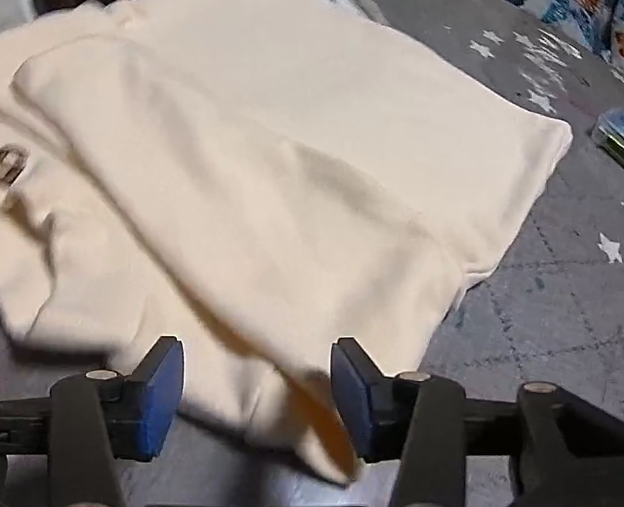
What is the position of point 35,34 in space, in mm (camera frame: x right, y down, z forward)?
(-140, -111, 253)

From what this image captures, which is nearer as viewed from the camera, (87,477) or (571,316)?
(87,477)

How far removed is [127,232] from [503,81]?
33.1 cm

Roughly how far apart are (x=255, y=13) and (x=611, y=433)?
0.36m

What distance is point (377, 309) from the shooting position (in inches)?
8.22

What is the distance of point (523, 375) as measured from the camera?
23.0 centimetres

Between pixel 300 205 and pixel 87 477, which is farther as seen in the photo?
pixel 300 205

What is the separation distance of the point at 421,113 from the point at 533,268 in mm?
117

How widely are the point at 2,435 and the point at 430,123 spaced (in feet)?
0.97

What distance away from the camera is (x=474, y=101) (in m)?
0.36

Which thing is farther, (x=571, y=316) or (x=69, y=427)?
(x=571, y=316)

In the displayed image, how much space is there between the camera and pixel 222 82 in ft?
0.98

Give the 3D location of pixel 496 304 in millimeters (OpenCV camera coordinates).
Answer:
(85, 24, 253)

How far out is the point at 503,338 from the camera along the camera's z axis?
24.0 centimetres

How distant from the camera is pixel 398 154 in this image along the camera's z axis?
0.30 metres

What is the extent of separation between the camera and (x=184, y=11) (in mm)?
341

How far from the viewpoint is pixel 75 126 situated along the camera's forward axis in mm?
220

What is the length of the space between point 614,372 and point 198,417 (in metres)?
0.20

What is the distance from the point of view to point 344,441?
0.18 meters

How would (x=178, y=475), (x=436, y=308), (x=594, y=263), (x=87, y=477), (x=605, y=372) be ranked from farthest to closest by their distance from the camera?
(x=594, y=263) > (x=605, y=372) > (x=436, y=308) > (x=178, y=475) > (x=87, y=477)

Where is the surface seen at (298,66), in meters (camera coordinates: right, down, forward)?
(-0.007, -0.112, 0.332)

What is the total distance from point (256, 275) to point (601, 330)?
0.592 ft

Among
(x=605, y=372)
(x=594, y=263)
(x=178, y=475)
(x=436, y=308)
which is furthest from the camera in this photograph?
(x=594, y=263)
